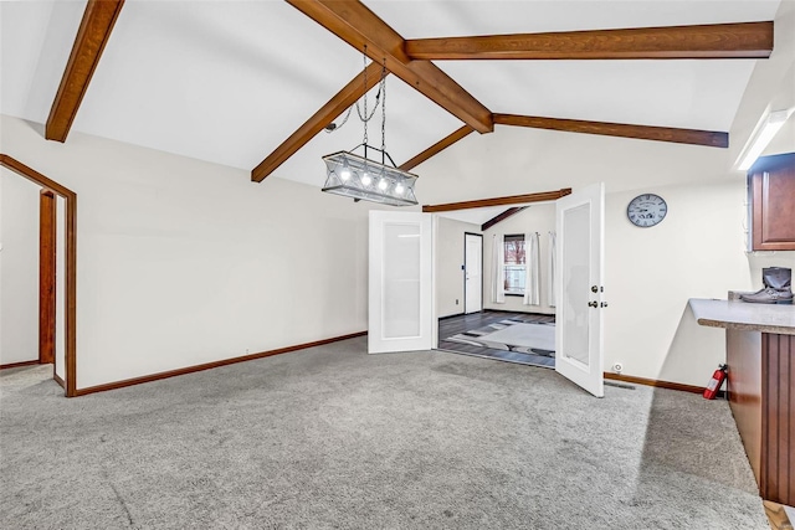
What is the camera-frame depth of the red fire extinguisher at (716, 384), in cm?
343.6
